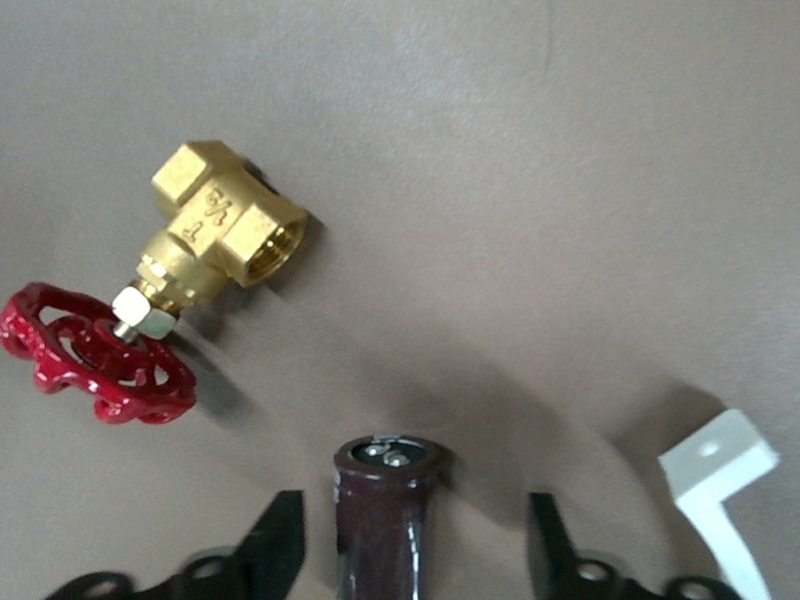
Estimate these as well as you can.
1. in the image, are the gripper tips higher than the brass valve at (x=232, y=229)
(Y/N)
N
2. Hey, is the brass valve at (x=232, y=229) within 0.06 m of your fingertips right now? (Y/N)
N
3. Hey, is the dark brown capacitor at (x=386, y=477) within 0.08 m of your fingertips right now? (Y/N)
Y
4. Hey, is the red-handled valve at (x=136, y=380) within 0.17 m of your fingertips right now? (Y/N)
Y
